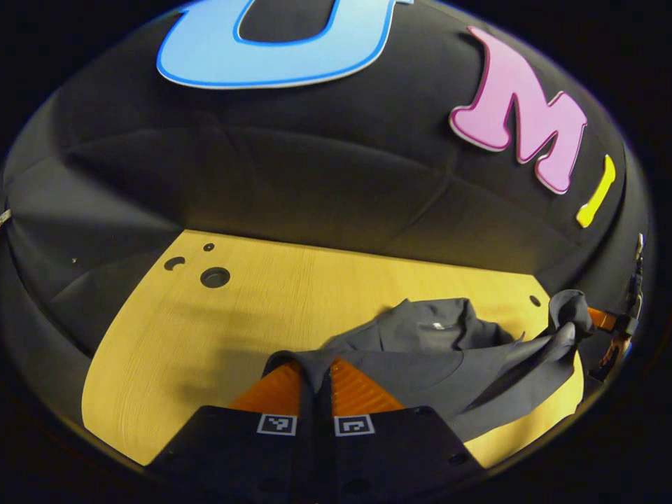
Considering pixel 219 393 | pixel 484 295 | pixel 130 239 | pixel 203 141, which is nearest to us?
pixel 219 393

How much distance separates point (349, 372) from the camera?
112mm

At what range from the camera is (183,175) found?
0.918 ft

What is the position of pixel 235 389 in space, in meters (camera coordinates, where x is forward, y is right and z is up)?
(0.203, -0.118, -0.190)

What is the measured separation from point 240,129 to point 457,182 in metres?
0.328

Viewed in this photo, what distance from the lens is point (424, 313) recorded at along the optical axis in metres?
0.364

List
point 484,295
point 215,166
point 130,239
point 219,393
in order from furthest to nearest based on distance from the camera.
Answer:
1. point 484,295
2. point 130,239
3. point 215,166
4. point 219,393

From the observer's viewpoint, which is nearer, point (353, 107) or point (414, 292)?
point (353, 107)

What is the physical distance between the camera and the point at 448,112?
0.707ft

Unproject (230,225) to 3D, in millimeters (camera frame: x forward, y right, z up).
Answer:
(402, -205, 61)

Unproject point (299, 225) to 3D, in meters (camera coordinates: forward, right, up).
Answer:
(0.400, -0.066, 0.056)

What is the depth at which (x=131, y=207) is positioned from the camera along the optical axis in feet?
0.996

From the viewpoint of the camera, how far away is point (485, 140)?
23.7cm

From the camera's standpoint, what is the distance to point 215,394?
187 millimetres

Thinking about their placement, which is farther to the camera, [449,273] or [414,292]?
[449,273]

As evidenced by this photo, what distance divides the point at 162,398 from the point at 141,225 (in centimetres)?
39.3

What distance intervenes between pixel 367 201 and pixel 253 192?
18.4cm

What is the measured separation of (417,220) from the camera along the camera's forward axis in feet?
1.245

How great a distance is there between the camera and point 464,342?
1.041ft

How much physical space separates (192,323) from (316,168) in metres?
0.314

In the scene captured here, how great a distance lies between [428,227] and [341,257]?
188mm

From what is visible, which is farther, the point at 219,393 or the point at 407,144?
the point at 407,144

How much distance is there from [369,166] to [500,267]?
1.642 ft
